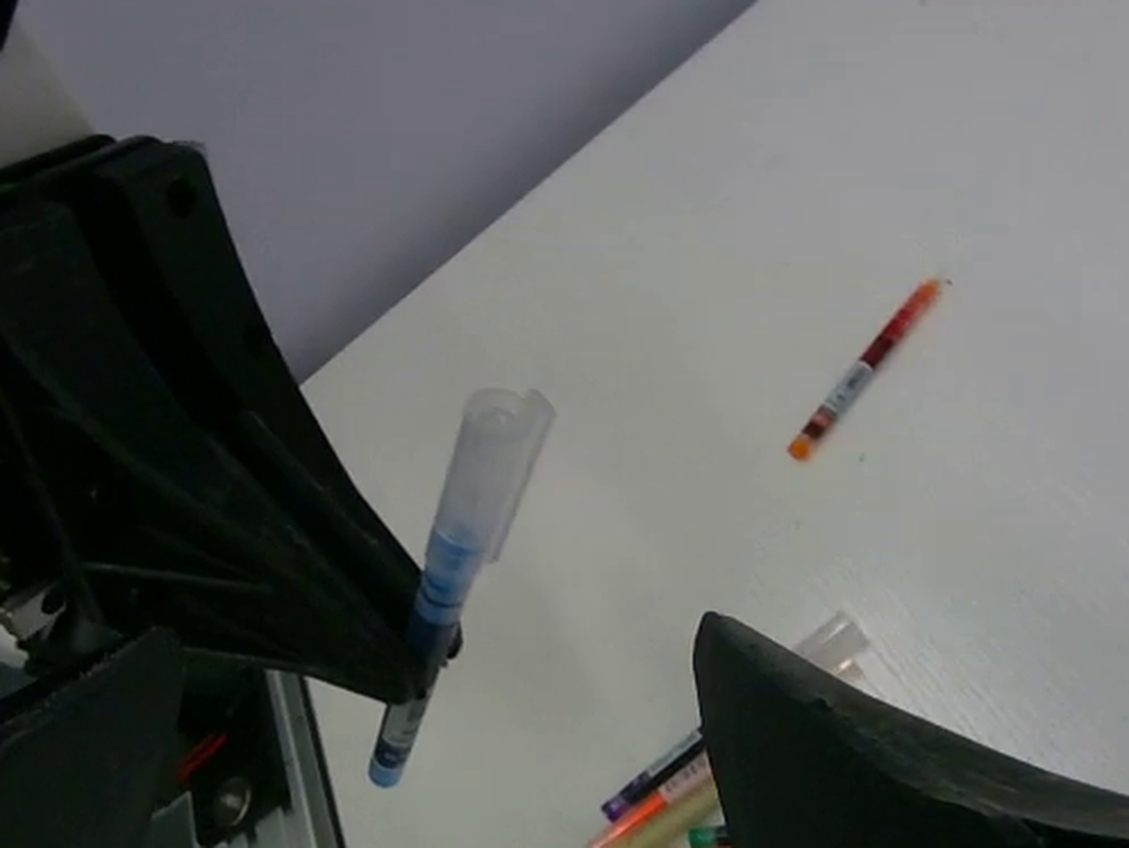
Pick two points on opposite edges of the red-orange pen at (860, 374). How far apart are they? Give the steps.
Real size ≈ 11.9 cm
Endpoints: (794, 456), (936, 280)
Size in pixels = sqrt((936 - 794)^2 + (456 - 280)^2) = 226 px
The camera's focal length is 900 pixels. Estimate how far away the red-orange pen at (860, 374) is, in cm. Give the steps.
Distance = focal length * real size / size in pixels = 900 * 11.9 / 226 = 47.4 cm
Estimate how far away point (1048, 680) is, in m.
0.339
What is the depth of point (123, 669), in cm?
12.2
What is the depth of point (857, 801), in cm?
8.5
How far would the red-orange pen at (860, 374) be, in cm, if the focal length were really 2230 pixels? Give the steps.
Distance = focal length * real size / size in pixels = 2230 * 11.9 / 226 = 117.4 cm
